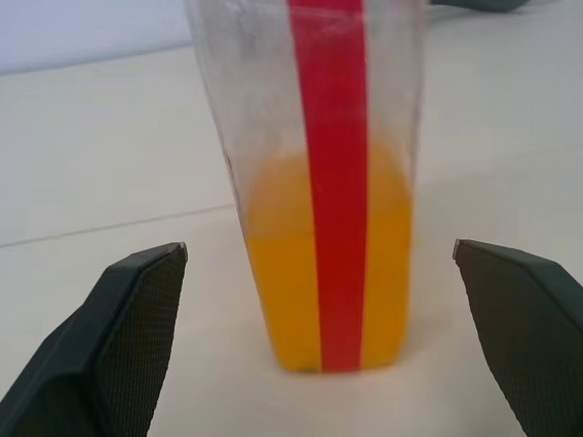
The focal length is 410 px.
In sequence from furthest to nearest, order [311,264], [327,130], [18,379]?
1. [311,264]
2. [327,130]
3. [18,379]

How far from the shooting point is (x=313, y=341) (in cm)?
12.6

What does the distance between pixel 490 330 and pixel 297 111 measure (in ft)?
0.20

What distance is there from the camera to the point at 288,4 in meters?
0.07

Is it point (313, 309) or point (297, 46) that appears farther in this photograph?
point (313, 309)

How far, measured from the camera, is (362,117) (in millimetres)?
78

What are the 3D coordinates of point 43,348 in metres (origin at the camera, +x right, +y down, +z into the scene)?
(-0.038, 0.020, 0.060)

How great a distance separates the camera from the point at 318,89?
0.07 meters

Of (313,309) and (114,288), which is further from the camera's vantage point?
(313,309)

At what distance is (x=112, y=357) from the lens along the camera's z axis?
61 mm

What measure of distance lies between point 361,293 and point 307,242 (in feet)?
0.08

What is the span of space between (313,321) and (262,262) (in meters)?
0.03

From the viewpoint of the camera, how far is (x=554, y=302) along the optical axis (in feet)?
0.22

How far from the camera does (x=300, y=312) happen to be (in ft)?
0.39

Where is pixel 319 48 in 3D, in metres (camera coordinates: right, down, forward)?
(0.005, -0.030, 0.070)

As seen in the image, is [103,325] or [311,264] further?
[311,264]

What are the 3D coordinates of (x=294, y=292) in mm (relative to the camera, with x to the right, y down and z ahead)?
(1, 21, 116)

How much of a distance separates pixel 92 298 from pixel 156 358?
1.8cm

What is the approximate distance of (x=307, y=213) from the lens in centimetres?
10.1

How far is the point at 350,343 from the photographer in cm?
12.6

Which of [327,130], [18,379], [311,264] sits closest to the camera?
[18,379]

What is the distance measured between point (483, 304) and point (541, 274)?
0.02m

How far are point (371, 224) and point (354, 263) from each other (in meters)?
0.01
